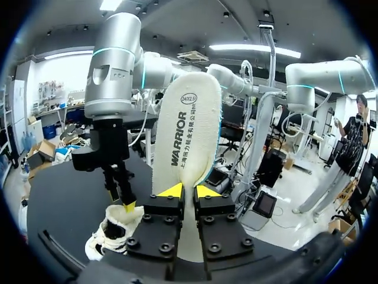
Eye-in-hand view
### Please compare the spot at (x=109, y=158) and the spot at (x=245, y=188) and say which is nearer to the camera.
the spot at (x=109, y=158)

### What's the distance to the spot at (x=282, y=189) from the camera position?
147.4 cm

### When you look at this picture and think about how far things are from the camera, which would you say is nearer, the spot at (x=255, y=181) or the spot at (x=157, y=38)?
the spot at (x=255, y=181)

